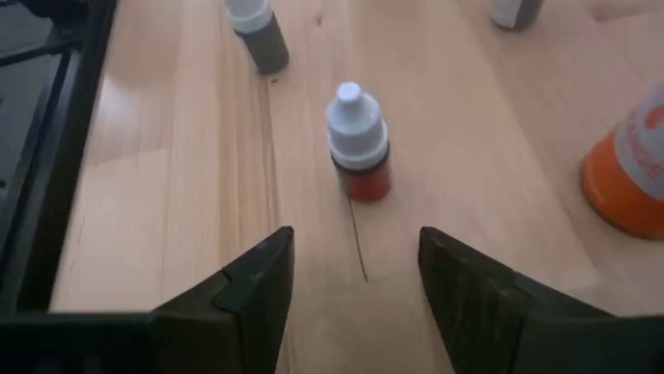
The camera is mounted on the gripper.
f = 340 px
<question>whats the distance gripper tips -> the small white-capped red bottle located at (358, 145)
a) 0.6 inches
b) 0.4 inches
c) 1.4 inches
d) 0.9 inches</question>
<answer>c</answer>
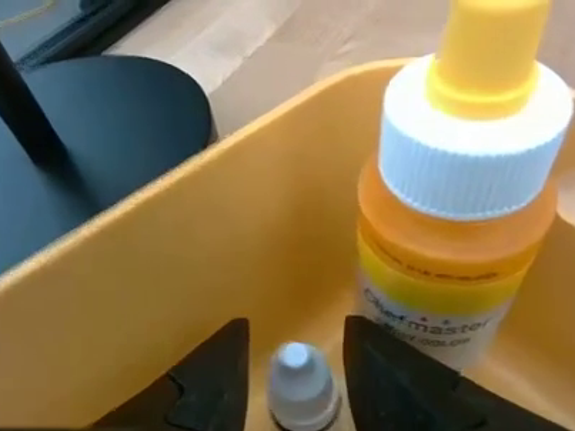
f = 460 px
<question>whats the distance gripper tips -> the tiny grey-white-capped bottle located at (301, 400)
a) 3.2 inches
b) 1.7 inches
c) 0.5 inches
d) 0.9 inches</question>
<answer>c</answer>
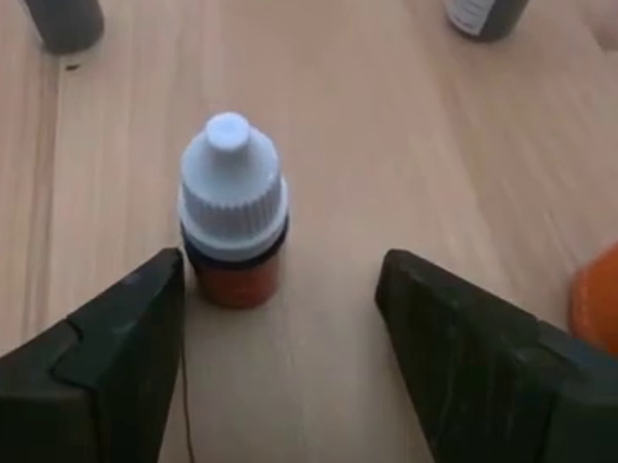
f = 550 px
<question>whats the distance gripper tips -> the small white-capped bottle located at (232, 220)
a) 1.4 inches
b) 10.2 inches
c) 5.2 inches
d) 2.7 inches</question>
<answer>a</answer>
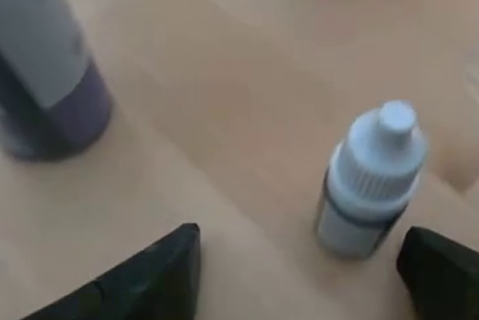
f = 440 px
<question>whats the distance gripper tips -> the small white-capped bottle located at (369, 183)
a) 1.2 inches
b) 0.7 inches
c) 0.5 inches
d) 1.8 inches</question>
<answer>d</answer>
